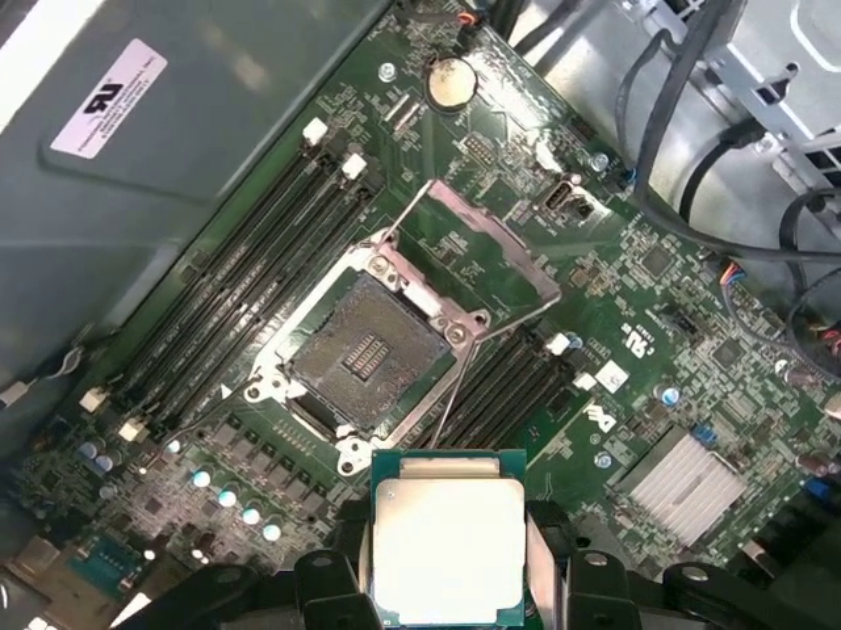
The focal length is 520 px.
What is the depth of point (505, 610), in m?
0.14
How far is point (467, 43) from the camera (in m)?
0.22
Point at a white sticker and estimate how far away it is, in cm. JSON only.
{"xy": [125, 96], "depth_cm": 11.9}
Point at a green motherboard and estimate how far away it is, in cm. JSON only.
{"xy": [631, 316], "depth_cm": 24.5}
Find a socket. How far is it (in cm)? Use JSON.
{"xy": [365, 358], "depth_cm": 23.9}
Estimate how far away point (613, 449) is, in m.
0.26
